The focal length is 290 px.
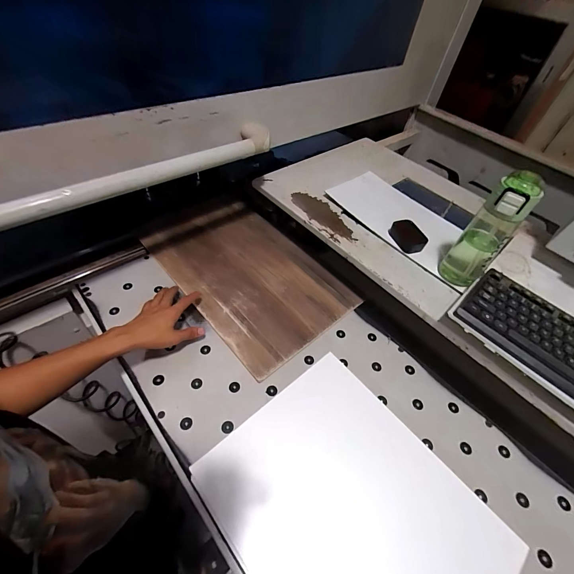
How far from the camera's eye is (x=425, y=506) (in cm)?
43.3

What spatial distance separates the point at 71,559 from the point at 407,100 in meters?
1.204

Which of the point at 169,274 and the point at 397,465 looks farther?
the point at 169,274

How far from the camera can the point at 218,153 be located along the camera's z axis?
1.883ft

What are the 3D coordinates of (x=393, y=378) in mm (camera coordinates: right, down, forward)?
(216, 187, 600)

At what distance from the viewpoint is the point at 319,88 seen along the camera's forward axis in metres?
0.737

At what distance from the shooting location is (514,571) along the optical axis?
0.375 metres

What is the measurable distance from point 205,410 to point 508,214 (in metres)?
0.604

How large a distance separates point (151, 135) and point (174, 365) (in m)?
0.448

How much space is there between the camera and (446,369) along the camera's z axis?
93.5 centimetres

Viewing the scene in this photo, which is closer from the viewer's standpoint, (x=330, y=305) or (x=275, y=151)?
(x=330, y=305)

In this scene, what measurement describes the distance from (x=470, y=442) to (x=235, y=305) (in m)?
0.527

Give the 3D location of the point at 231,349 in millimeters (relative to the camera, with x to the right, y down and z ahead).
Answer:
(-113, 128, 606)

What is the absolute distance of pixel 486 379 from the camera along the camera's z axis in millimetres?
881

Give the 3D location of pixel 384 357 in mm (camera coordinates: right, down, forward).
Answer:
(206, 150, 625)

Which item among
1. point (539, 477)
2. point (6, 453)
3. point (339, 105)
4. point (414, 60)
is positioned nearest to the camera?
point (6, 453)

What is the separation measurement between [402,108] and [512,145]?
1.195 feet

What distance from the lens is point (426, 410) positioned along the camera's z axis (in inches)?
22.10

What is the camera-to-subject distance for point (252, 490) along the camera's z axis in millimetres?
413

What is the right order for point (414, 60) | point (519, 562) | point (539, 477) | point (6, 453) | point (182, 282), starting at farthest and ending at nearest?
1. point (414, 60)
2. point (182, 282)
3. point (539, 477)
4. point (519, 562)
5. point (6, 453)

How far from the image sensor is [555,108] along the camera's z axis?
3.722 ft

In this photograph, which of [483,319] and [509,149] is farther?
[509,149]

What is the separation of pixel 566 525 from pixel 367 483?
1.034ft
